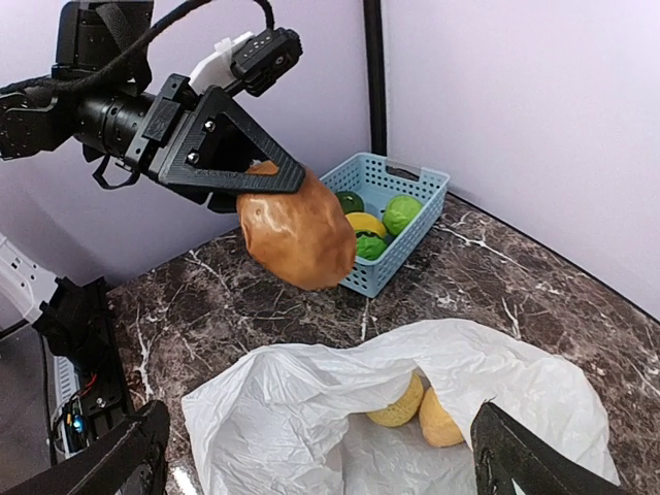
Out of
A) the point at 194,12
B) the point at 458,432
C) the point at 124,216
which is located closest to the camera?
the point at 458,432

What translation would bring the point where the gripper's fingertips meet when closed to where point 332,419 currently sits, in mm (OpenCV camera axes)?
(9, 87, 171)

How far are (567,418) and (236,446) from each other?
9.97 inches

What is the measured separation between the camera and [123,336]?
503mm

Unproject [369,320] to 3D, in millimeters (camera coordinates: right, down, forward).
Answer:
(70, 103, 495)

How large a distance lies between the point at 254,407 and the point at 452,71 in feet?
2.180

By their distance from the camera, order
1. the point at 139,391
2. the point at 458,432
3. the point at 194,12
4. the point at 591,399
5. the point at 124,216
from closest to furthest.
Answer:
the point at 591,399 → the point at 458,432 → the point at 139,391 → the point at 194,12 → the point at 124,216

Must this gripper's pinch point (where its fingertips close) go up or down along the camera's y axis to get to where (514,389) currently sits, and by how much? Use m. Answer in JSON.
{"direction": "down", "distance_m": 0.049}

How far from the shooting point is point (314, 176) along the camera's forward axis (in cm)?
20.9

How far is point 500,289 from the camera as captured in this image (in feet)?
1.658

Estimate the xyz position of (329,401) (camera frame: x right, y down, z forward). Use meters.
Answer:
(0.007, 0.124, 0.268)

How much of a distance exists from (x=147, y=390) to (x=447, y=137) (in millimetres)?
725

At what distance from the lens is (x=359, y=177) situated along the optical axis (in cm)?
74.3

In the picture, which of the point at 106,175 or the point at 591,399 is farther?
the point at 106,175

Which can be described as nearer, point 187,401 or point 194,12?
point 187,401

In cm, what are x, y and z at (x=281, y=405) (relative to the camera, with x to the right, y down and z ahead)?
(-3.2, 12.7, 26.6)

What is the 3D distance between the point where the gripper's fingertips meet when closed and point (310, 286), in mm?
118

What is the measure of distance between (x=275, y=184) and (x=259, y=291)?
39.2 cm

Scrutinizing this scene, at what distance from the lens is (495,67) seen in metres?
0.521

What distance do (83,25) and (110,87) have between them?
53mm

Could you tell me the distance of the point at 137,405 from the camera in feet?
1.332

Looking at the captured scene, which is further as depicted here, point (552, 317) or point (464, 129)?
point (464, 129)

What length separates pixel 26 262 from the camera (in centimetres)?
34.3

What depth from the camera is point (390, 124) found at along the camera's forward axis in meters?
0.829

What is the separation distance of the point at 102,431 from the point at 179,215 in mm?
442

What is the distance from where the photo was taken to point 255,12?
0.548 meters

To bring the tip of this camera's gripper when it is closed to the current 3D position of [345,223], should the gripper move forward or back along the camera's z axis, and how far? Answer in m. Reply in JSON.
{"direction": "forward", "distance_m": 0.118}
